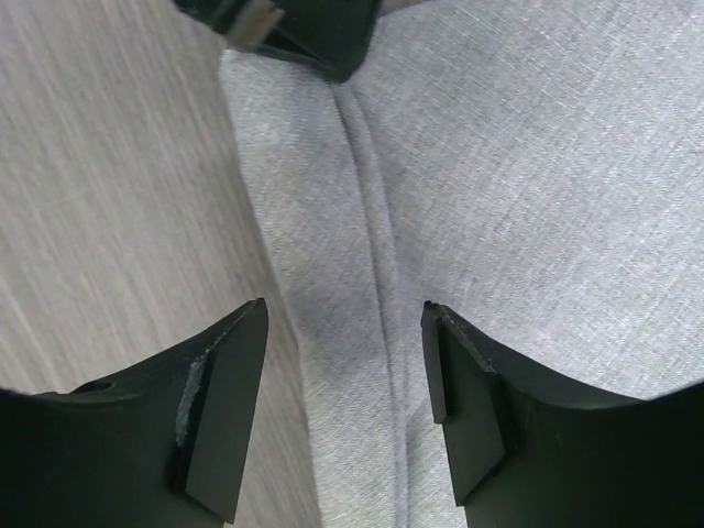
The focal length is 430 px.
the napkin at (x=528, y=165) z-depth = 7.2 inches.
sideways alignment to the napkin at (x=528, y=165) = 3.0 inches right.
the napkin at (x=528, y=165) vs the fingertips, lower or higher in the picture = Higher.
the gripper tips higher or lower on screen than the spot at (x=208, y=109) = Lower.
